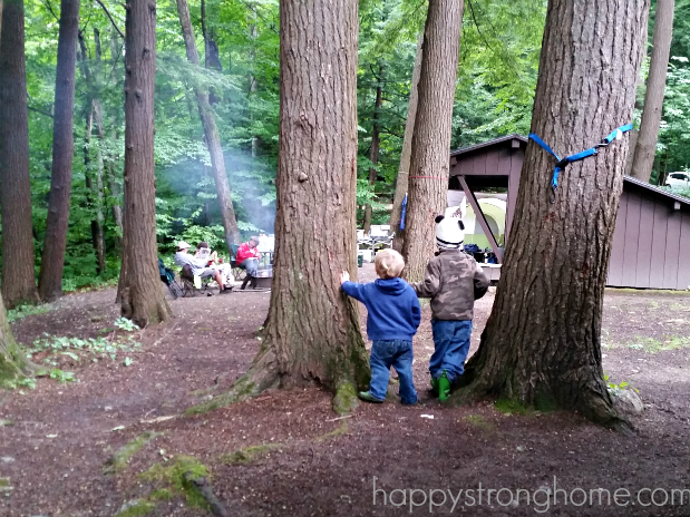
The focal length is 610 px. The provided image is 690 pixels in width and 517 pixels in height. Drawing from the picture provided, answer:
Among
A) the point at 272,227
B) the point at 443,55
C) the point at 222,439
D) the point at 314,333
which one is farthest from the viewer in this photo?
the point at 272,227

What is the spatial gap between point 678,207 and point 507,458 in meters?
12.1

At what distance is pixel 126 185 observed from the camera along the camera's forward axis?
9198mm

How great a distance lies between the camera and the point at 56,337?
26.4 ft

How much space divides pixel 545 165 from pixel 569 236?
1.76ft

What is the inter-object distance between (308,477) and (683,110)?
2499 cm

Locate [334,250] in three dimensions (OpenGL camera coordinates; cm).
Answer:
(-8, 6, -468)

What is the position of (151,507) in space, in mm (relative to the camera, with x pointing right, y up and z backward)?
(-993, -1275, -3110)

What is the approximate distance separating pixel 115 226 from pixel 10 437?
65.0 feet

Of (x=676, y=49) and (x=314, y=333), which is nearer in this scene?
(x=314, y=333)

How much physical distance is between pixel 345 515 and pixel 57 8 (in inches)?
866

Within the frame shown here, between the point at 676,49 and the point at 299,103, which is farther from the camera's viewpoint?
the point at 676,49

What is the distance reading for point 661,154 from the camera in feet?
88.0

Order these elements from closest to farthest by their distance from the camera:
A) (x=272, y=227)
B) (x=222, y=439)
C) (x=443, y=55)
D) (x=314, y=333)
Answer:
1. (x=222, y=439)
2. (x=314, y=333)
3. (x=443, y=55)
4. (x=272, y=227)

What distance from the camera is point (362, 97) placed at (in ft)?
95.0

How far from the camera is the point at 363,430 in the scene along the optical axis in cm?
404

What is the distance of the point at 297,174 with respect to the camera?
464cm

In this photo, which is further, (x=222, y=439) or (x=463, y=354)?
(x=463, y=354)

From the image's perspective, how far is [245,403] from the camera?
4.52m

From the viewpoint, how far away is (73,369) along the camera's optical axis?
22.1ft

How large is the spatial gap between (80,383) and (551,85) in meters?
5.21

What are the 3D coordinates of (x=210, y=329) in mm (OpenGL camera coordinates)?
(-2027, -1064, -9135)

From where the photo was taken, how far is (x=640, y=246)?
13931 mm
